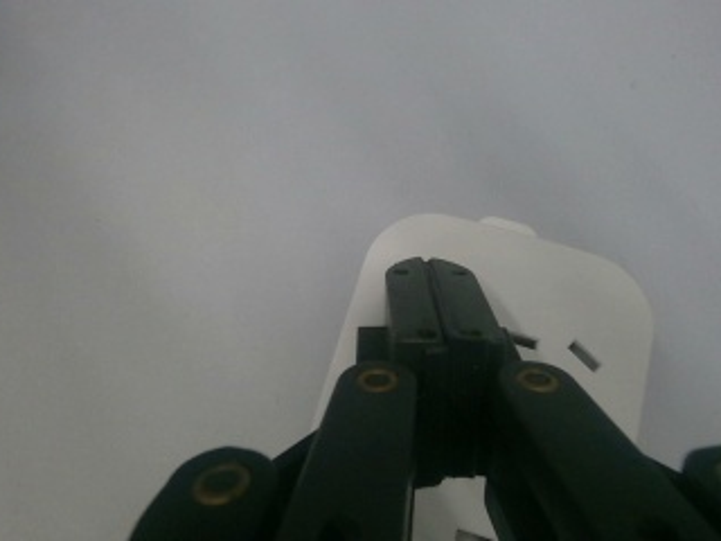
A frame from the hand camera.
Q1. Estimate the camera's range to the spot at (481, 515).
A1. Its depth is about 9.8 centimeters.

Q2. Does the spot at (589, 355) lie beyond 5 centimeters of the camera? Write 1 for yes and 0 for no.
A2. 1

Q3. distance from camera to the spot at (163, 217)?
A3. It's 15.4 centimeters away.

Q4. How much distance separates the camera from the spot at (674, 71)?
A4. The depth is 16.0 centimeters.

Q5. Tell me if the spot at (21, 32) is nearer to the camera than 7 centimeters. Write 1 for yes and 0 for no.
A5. 0

